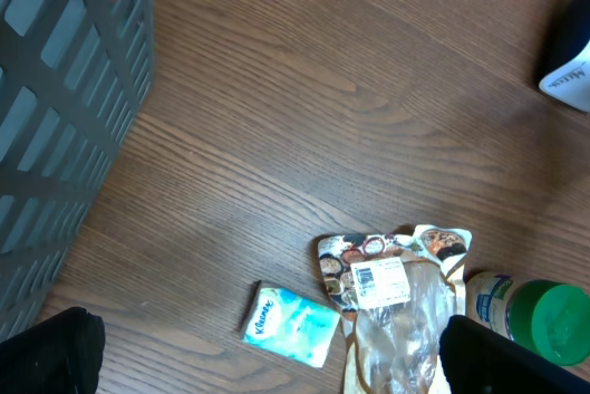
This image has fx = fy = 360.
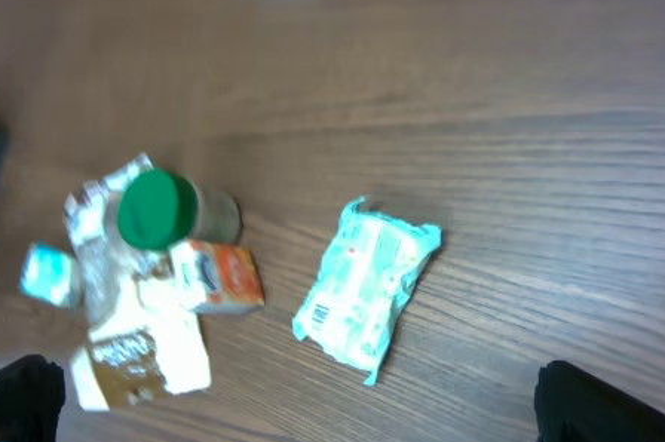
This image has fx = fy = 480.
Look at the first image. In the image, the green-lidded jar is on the right.
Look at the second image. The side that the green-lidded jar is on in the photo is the left.
